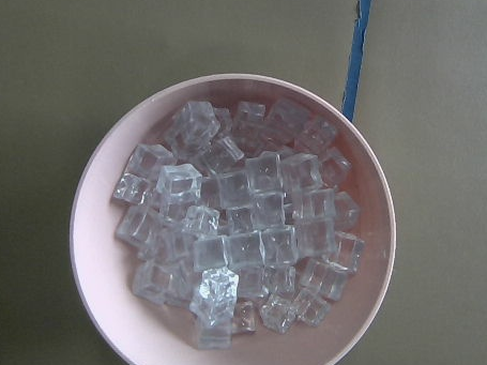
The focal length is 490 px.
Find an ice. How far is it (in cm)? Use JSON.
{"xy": [280, 246], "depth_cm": 34.2}
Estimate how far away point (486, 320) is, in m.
0.408
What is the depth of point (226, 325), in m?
0.350
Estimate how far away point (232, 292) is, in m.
0.339
